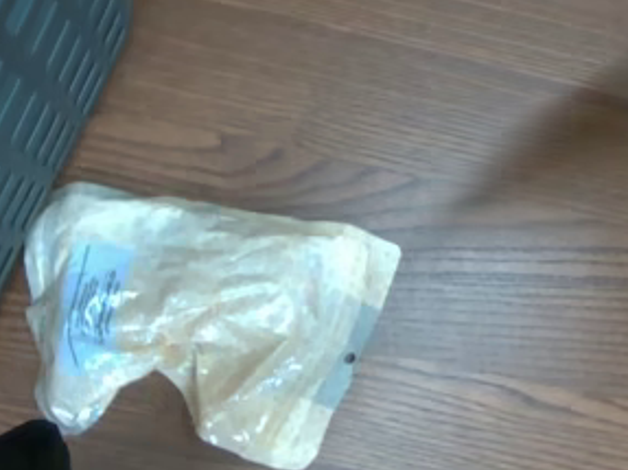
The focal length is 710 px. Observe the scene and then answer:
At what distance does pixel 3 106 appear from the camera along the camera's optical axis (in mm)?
317

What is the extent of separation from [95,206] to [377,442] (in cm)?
22.8

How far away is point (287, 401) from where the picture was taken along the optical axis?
0.444 meters

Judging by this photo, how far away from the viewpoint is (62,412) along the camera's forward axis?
1.463 feet

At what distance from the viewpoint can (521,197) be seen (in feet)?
1.566

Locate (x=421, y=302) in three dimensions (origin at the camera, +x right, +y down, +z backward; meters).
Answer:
(0.072, 0.045, -0.469)

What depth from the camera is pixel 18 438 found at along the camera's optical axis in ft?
0.309

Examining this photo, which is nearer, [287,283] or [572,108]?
[287,283]

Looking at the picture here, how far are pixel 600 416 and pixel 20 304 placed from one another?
1.241 feet

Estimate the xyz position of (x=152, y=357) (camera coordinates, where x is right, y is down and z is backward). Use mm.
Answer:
(-91, 71, -437)

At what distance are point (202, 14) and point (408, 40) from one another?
5.47 inches

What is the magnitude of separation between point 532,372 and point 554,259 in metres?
0.079

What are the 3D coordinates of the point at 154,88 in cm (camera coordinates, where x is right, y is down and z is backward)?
(-10.1, -9.6, -48.3)

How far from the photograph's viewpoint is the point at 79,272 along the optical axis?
444mm

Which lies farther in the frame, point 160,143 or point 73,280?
point 160,143

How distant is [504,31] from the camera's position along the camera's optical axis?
0.490 m

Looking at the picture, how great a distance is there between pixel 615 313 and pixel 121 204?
0.332 meters

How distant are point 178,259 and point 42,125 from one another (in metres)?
0.112

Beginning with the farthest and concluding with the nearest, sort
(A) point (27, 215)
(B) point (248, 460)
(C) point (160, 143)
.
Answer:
(C) point (160, 143)
(B) point (248, 460)
(A) point (27, 215)

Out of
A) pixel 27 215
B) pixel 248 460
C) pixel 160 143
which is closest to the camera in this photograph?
pixel 27 215

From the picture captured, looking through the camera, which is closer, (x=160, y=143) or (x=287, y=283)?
(x=287, y=283)

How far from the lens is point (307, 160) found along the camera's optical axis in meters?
0.478

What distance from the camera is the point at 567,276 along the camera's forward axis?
0.472m
